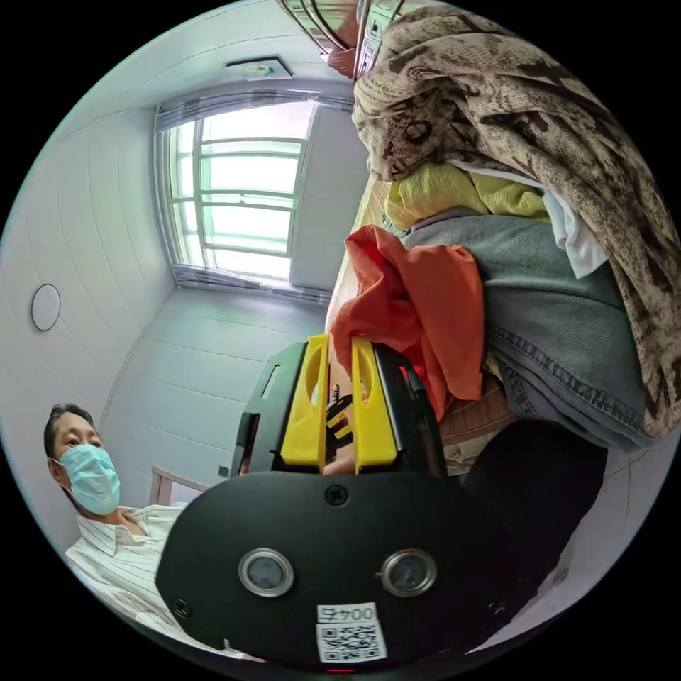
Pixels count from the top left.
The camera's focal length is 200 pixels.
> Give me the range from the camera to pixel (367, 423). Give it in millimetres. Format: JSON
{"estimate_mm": 71}
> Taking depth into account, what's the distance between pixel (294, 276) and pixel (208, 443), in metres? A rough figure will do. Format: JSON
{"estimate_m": 2.30}
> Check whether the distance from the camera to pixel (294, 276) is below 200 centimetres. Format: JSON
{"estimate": false}
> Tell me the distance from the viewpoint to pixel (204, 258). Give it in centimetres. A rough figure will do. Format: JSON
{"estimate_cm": 238}
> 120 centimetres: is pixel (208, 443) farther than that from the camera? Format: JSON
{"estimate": true}
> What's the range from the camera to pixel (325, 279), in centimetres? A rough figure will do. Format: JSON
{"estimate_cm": 261}
